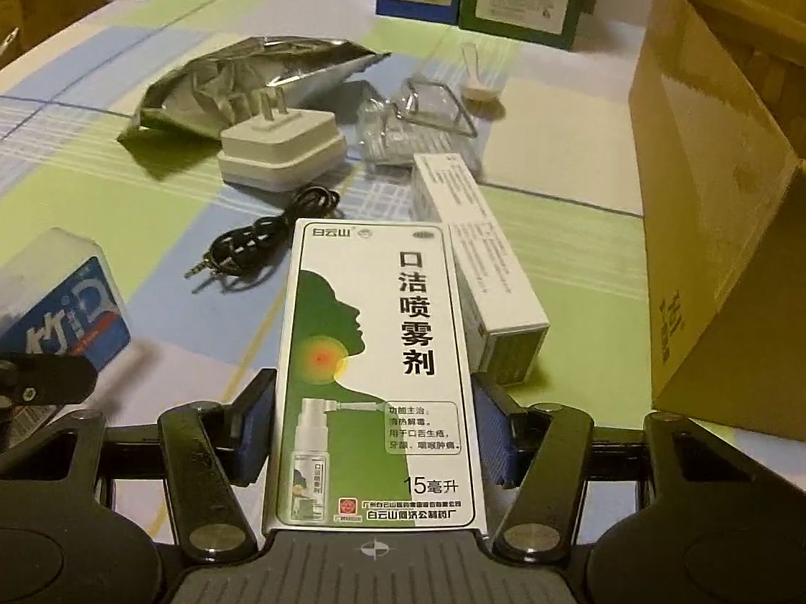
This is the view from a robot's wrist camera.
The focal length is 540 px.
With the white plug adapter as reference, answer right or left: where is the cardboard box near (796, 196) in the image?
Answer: right
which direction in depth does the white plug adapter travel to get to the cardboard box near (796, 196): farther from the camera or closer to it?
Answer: closer
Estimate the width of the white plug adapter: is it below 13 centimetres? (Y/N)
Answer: Y
